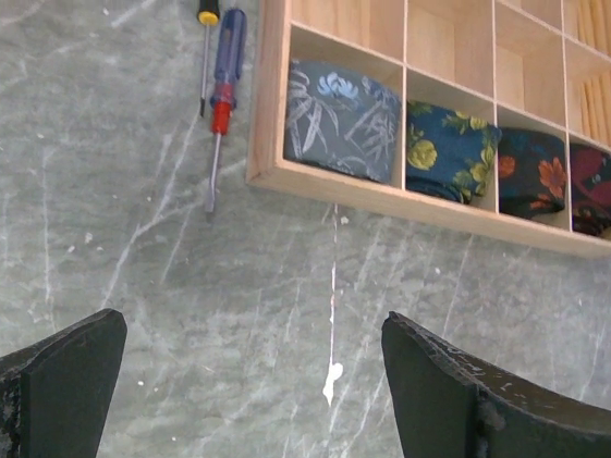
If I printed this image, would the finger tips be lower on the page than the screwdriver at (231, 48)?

Yes.

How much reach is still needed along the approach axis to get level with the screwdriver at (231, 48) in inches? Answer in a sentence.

Ignoring sideways offset, the screwdriver at (231, 48) is ahead of the fingertips along the gripper's axis by 10.6 inches.

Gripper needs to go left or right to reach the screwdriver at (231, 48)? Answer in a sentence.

With respect to the fingers, the screwdriver at (231, 48) is located on the left.

